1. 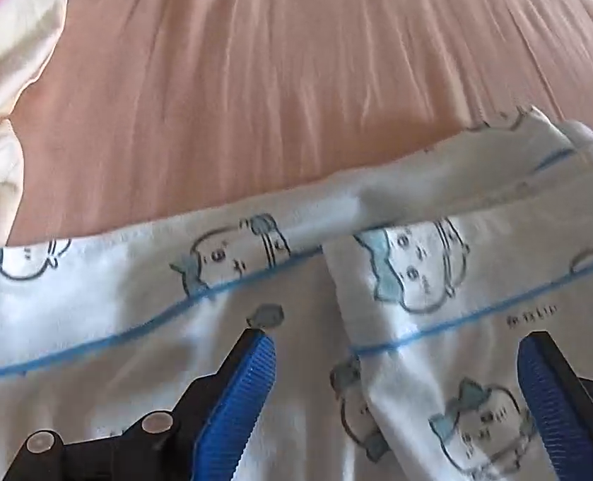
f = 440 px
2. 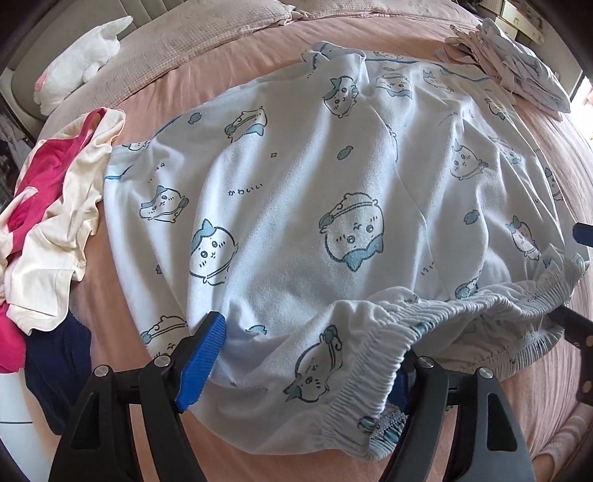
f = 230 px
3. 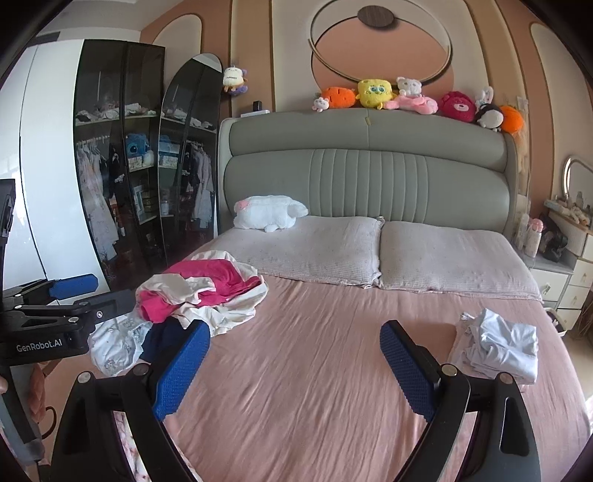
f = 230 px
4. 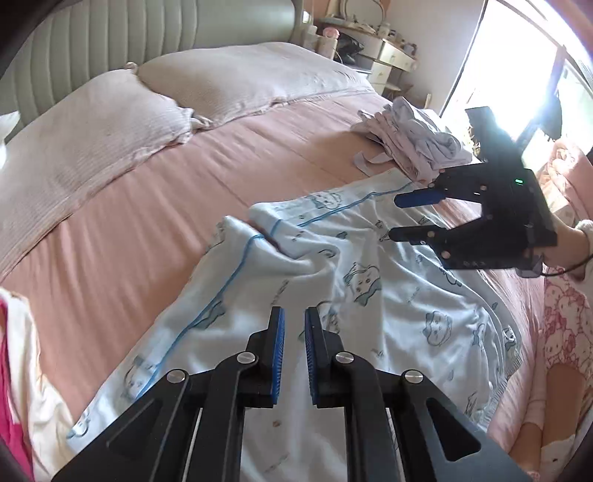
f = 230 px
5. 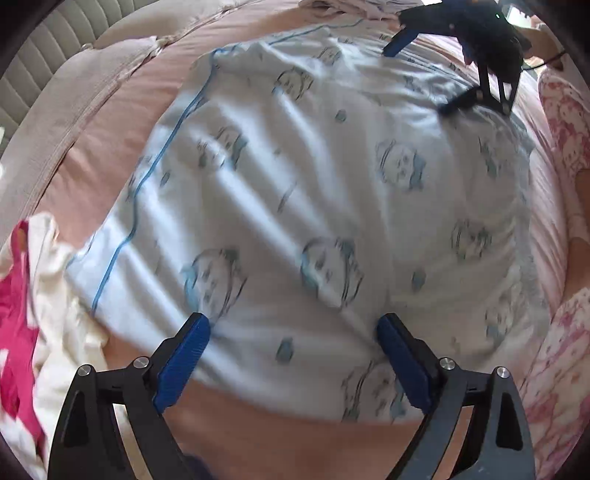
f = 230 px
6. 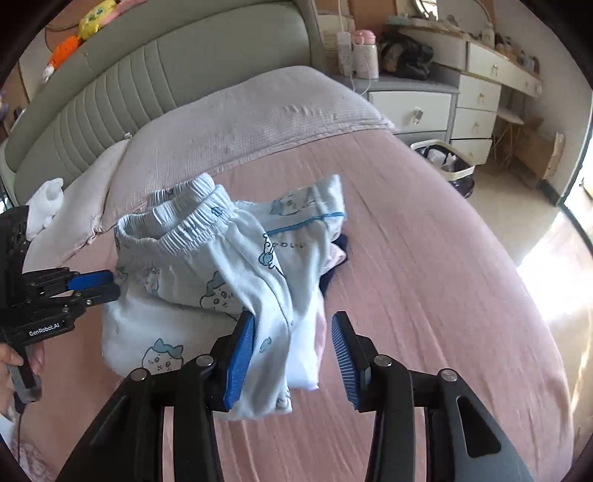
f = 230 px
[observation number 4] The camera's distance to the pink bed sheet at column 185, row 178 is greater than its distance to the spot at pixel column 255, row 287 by 96 mm.
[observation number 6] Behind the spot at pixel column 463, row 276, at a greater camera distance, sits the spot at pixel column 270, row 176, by 149 mm.
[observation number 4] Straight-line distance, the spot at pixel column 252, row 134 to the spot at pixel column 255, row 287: 286 mm.
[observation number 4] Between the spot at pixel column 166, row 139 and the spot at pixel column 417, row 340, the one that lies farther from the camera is the spot at pixel column 166, row 139.
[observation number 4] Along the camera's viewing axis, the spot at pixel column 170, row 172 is 254 mm out.
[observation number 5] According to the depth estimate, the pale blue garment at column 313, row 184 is 104 mm from the camera.
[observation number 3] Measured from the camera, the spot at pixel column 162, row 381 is 62 mm away.
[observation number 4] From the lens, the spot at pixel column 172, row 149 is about 282 mm away.
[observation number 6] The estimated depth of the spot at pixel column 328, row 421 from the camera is 153 mm.
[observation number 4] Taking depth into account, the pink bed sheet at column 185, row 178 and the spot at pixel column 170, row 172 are 28 mm apart.
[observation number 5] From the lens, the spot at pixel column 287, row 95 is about 112 mm away.
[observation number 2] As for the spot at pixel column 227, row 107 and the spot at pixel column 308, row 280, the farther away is the spot at pixel column 227, row 107.
